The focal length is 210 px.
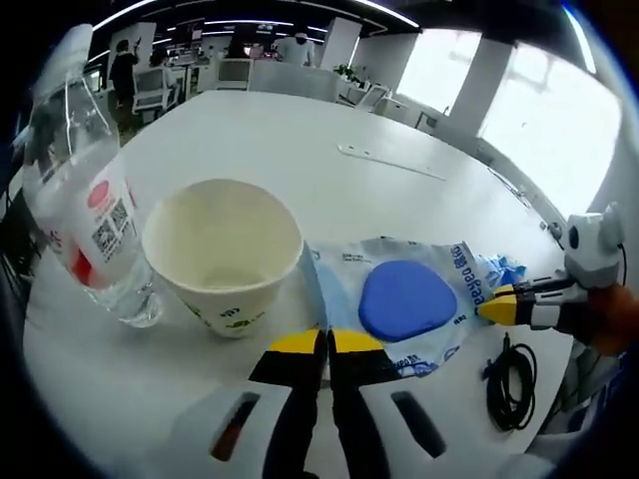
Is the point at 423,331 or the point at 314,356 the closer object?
the point at 314,356

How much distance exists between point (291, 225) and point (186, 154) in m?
0.282

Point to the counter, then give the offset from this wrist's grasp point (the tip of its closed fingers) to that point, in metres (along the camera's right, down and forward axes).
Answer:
(329,190), offset (0.008, -0.112, 0.144)

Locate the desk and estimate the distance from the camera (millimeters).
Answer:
[300, 140], 368 millimeters

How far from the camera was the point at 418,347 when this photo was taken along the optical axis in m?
0.140

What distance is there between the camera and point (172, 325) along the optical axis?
10.8 cm

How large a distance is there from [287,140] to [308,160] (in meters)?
0.083

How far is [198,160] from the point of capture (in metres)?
0.247

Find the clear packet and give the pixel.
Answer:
(344, 274)

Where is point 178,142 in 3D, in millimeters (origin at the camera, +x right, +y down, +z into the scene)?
(-258, -167, 274)

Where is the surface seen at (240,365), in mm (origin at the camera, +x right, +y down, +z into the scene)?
(-54, 81, 107)

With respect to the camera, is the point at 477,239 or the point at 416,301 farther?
the point at 477,239

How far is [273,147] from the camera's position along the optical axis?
32.0 cm

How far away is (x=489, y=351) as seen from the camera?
151mm

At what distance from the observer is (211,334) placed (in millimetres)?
115

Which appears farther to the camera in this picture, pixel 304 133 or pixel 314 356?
pixel 304 133

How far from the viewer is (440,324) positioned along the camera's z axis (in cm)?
15.8

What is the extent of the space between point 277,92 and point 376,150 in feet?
2.295

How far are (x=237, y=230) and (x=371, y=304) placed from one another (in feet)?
0.359

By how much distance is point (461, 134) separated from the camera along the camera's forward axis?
1.348m

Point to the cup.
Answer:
(225, 254)
